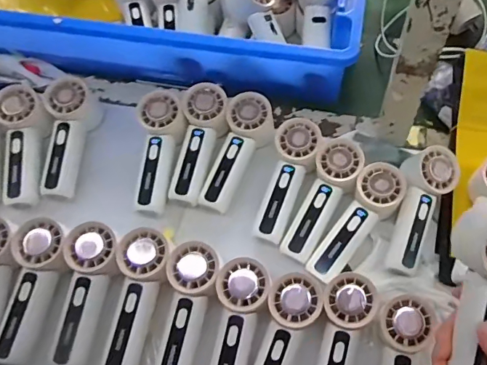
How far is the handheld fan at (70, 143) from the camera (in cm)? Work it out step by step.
Edge pixels: (72, 76), (69, 198)
Actual size: about 15.4 cm
Size in the image = sqrt((72 - 69)^2 + (198 - 76)^2) = 122 px
Focal length: about 420 px
Depth = focal length * actual size / size in the image = 420 * 15.4 / 122 = 53.0 cm
